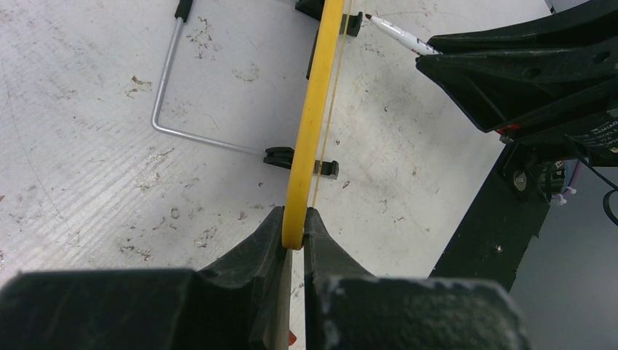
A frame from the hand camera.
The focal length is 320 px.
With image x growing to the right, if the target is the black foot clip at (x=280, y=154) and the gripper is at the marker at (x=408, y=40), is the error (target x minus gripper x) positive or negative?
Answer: Negative
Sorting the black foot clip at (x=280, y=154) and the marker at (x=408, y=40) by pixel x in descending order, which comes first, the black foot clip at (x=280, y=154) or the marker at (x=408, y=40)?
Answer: The marker
